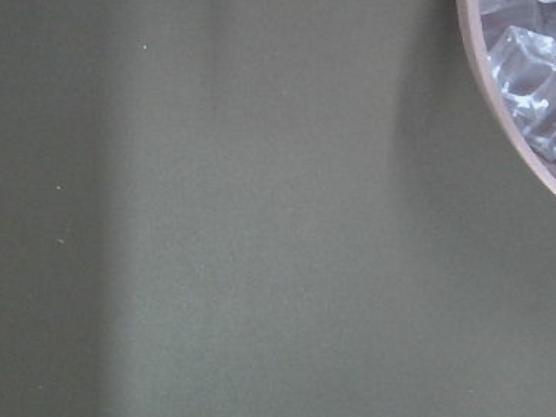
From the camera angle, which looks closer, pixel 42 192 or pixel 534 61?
pixel 534 61

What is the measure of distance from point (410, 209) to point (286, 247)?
6.1 cm

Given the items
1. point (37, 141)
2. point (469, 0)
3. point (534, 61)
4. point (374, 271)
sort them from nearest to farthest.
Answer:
point (469, 0)
point (534, 61)
point (37, 141)
point (374, 271)

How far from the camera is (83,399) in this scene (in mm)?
339

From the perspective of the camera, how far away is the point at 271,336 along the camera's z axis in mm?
333

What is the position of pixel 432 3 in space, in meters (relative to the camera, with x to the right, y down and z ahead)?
(0.068, -0.090, 0.294)

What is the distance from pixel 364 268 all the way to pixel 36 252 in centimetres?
15.3

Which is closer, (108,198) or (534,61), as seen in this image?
(534,61)

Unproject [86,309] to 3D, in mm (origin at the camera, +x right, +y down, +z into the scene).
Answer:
(-90, 48, 327)

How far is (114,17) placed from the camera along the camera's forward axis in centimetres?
29.1

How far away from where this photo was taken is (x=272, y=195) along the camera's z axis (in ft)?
1.034

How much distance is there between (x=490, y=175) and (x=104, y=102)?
7.03 inches

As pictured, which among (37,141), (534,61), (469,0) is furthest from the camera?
(37,141)

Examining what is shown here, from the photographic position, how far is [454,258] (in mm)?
326

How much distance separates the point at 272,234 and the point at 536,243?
12.5cm

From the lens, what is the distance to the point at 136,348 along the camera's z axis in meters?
0.333

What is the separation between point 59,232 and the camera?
0.317 m

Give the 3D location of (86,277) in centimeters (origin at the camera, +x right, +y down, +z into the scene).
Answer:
(-8.9, 3.2, 32.3)

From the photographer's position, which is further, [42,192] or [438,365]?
[438,365]

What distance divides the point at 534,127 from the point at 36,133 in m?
0.208

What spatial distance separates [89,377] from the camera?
336 millimetres

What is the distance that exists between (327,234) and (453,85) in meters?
0.089

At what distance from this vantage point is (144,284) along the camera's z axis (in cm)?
32.4
